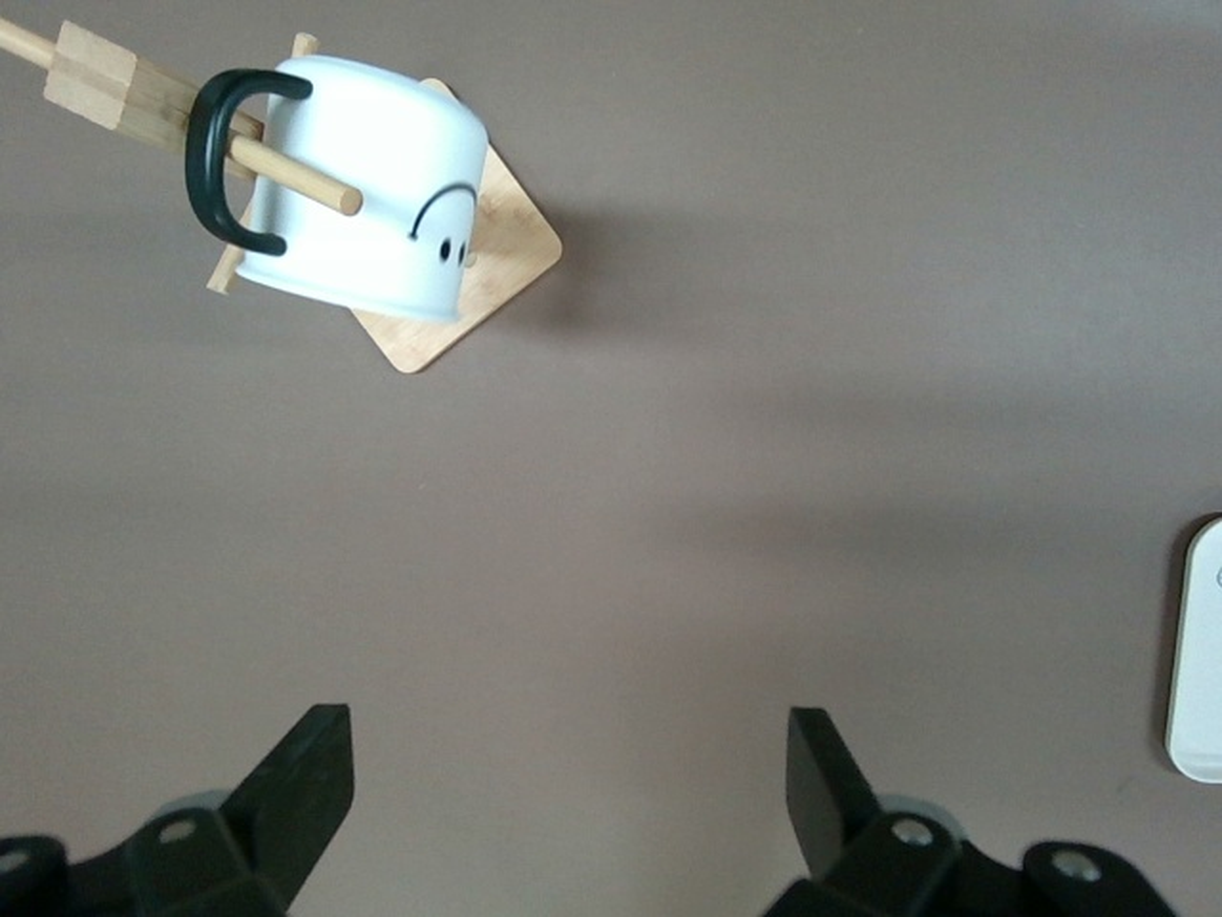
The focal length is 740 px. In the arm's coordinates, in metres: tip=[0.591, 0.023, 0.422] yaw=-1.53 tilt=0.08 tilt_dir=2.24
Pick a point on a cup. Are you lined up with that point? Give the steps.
Cup: pixel (388, 134)
Where the gripper would land: (639, 472)
Error right in the picture ≈ -0.078 m
Error up in the picture ≈ 0.167 m
Picture right, in the arm's axes = (cos(yaw), sin(yaw)) = (cos(-1.53), sin(-1.53)) = (0.041, -0.999)
Picture up, in the arm's axes = (-sin(yaw), cos(yaw)) = (0.999, 0.041)
Move = error right × picture right + error up × picture up = -0.078 × (0.041, -0.999) + 0.167 × (0.999, 0.041) = (0.164, 0.085) m
New position = tip + move = (0.591, 0.023) + (0.164, 0.085) = (0.755, 0.108) m
Distance to move = √(0.164² + 0.085²) = 0.185 m
Lined up (within 0.02 m)? 0.185 ≥ 0.02, so no
